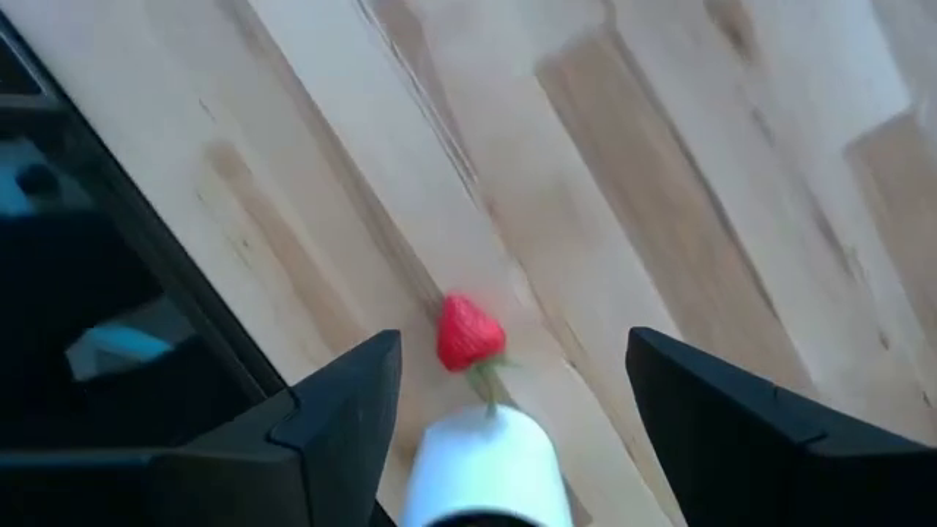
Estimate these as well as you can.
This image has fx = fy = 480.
[request] Which way should you move, and how far in each direction, so you point directly at the small white cup located at <486, 469> in cm?
[reply] 0.7 cm to the left and 8.8 cm down.
[request] How far does the TCP still need to travel forward to reach the level of the red strawberry located at <470, 338> in cm?
[reply] 8.6 cm.
[request] How far does the arm still need to advance before the fingertips are even with the small white cup located at <486, 469> in cm?
[reply] 5.2 cm.
[request] I'm aiming for the red strawberry located at <470, 338>: left or right from here?
[reply] Left.
